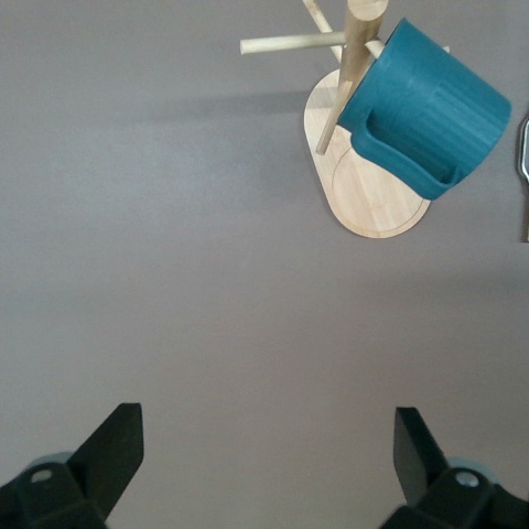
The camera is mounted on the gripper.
Determine the physical width of the cup at (421, 116). Spell it out. Answer: Nine centimetres
